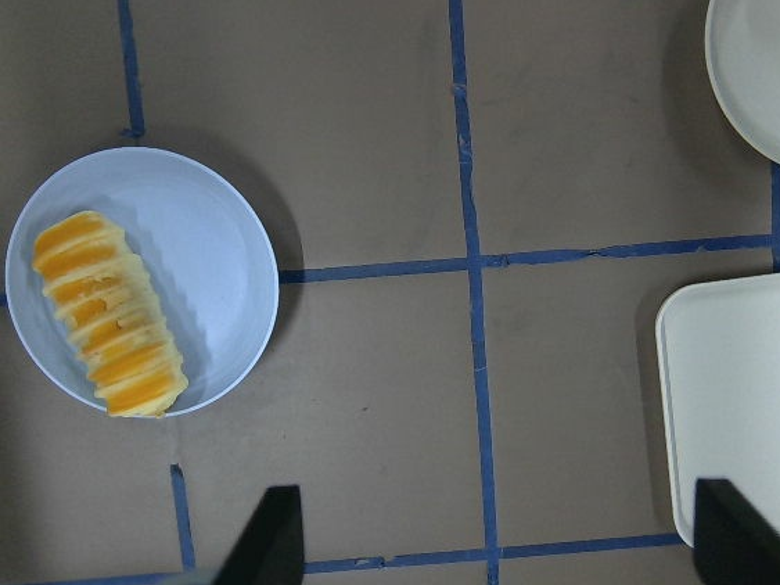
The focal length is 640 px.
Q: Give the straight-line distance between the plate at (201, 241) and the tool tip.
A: roughly 0.395 m
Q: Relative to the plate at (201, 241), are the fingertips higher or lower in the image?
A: lower
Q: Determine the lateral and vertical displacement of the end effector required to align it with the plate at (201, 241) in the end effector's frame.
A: left 0.200 m, up 0.037 m
